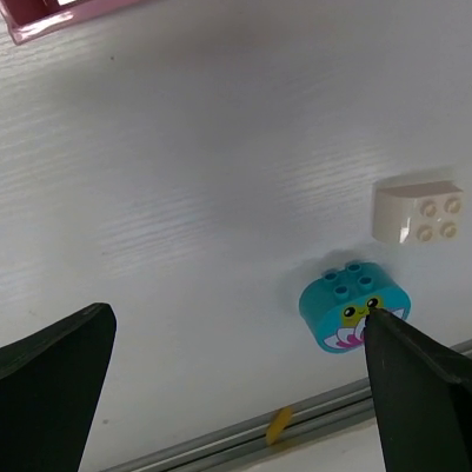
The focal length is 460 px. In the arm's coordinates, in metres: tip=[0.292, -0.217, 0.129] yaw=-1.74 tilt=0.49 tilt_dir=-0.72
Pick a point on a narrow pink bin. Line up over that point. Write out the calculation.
Narrow pink bin: pixel (33, 12)
Where the gripper would land: (184, 199)
Offset right in the image ≈ -0.050 m
Offset up in the image ≈ 0.088 m
Image right, in the arm's axes = (cos(yaw), sin(yaw)) = (cos(-1.74), sin(-1.74)) = (-0.168, -0.986)
Image up, in the arm's axes = (-sin(yaw), cos(yaw)) = (0.986, -0.168)
Move = offset right × image right + offset up × image up = -0.050 × (-0.168, -0.986) + 0.088 × (0.986, -0.168) = (0.095, 0.035) m
Target = tip + move = (0.292, -0.217) + (0.095, 0.035) = (0.387, -0.182) m
Length of the move = √(0.095² + 0.035²) = 0.101 m
Lined up before moving (within 0.02 m)? 0.101 ≥ 0.02, so no
